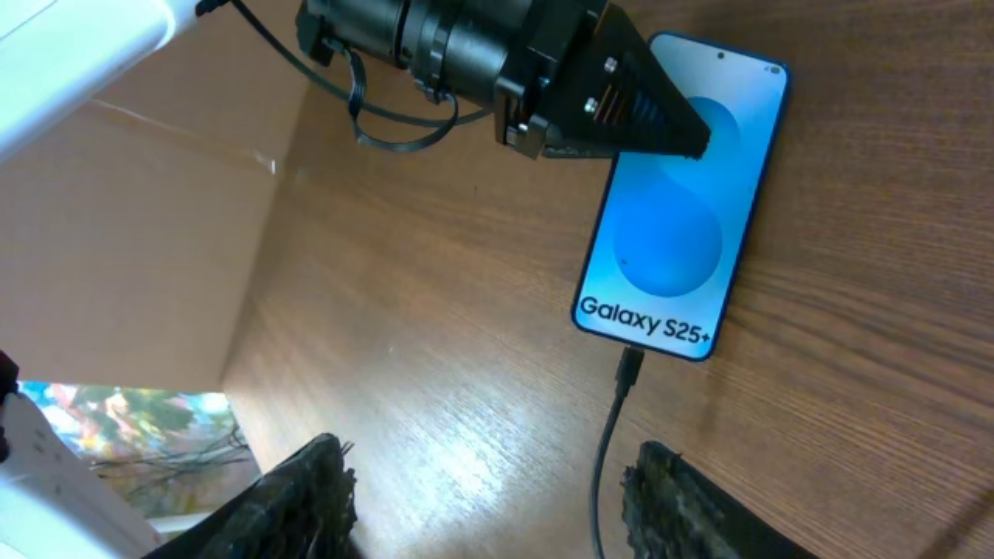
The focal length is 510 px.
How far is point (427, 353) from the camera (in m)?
0.439
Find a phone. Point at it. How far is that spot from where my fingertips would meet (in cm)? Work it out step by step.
Where the fingertips would meet: pixel (491, 463), depth ≈ 9.5 cm
Phone: pixel (654, 289), depth ≈ 25.5 cm
Forward = object depth − fingertip depth = 25.5 − 9.5 = 16.0 cm
Right of the fingertips ≈ 8.2 cm
Down from the fingertips ≈ -2.9 cm
Total distance = √(forward² + right² + down²) = √(16.0² + 8.2² + (-2.9)²) = 18.2 cm
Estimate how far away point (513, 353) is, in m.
0.365
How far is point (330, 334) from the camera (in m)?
0.585
